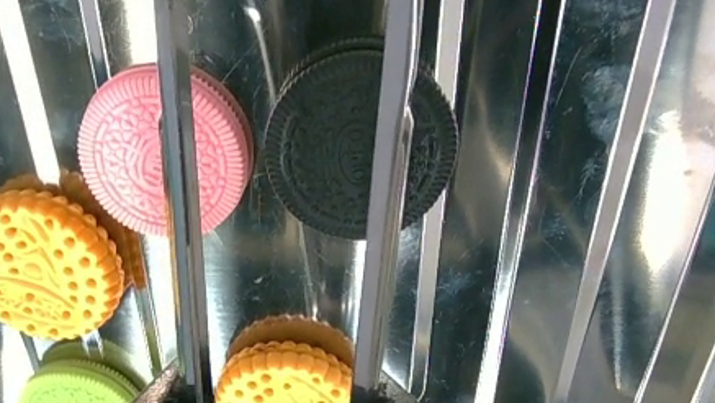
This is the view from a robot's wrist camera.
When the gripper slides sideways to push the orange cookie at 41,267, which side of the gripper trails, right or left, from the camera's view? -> Right.
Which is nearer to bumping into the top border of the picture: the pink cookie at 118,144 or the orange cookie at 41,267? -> The pink cookie.
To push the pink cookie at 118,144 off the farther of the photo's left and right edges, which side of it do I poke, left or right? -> Left.
